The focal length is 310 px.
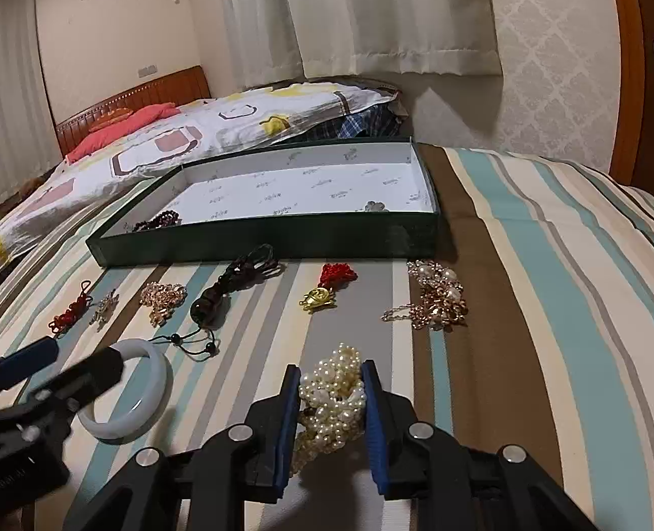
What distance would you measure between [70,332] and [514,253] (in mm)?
363

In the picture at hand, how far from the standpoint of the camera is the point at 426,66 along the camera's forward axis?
30.13 inches

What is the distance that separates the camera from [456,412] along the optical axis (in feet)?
0.378

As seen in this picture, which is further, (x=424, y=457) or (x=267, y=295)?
(x=267, y=295)

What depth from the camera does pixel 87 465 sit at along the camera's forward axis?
101mm

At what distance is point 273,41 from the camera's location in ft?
3.704

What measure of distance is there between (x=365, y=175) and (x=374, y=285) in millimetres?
191

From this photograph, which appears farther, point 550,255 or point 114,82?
point 114,82

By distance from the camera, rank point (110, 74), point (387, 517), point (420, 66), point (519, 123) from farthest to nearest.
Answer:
point (110, 74) → point (420, 66) → point (519, 123) → point (387, 517)

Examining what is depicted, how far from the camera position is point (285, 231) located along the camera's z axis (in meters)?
0.211

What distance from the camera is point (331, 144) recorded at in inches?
14.69

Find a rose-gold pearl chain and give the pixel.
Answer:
(439, 298)

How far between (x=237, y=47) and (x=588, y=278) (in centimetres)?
187.8

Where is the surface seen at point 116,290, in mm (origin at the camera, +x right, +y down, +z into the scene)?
(-189, 18, 230)

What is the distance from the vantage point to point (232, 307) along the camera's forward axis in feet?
0.629

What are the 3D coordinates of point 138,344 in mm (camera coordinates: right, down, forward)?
(-119, 47, 163)

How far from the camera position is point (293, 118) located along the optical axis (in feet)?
2.672

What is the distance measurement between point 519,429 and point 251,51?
5.672ft
